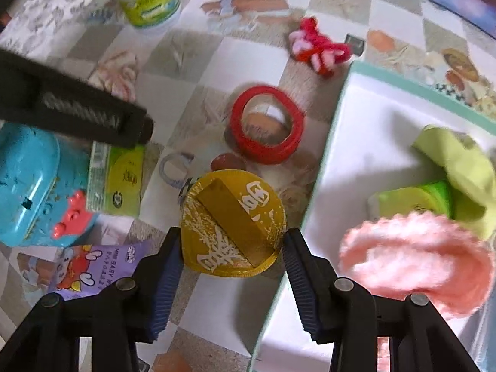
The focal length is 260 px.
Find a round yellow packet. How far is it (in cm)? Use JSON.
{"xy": [208, 250], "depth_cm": 11.1}
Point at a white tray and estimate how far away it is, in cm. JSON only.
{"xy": [382, 110], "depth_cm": 18.6}
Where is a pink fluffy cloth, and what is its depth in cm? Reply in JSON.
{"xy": [399, 256], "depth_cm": 11.8}
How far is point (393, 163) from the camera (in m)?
0.17
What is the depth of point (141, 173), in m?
0.20
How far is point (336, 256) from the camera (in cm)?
16.2
